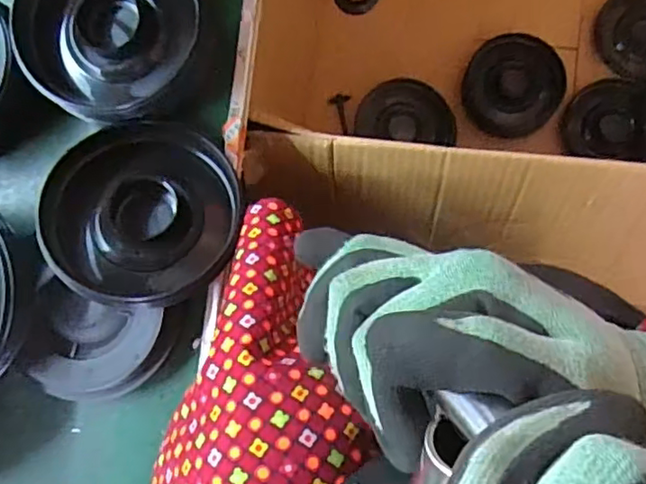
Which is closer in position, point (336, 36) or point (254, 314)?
point (254, 314)

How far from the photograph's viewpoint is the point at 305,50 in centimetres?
82.6

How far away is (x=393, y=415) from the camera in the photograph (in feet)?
0.68

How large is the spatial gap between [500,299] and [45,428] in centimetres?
34.8

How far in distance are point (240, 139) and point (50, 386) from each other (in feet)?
0.68

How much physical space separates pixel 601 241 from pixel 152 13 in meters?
0.41

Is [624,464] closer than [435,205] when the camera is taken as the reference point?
Yes

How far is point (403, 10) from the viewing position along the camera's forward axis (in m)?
0.84

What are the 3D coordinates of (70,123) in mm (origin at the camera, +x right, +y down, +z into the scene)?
(-175, -82, 423)

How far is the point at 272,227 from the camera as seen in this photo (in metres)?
0.36

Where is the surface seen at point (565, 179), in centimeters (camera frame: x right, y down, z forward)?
(18.2, -4.7, 44.8)

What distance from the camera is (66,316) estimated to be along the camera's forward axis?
1.319 ft

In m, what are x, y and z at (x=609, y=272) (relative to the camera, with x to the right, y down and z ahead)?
(0.269, 0.029, 0.560)

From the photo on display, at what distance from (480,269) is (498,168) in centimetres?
26.1

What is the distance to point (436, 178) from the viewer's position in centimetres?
46.2

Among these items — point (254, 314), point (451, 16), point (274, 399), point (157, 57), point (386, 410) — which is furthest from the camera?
point (451, 16)

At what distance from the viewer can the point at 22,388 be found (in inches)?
16.31

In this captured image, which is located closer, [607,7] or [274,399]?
[274,399]

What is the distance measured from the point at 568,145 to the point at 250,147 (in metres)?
0.52

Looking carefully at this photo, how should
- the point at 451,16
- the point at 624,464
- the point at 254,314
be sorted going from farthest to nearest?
the point at 451,16 → the point at 254,314 → the point at 624,464

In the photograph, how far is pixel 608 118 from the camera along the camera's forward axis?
777mm

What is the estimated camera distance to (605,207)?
0.47m

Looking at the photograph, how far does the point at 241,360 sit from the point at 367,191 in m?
0.22
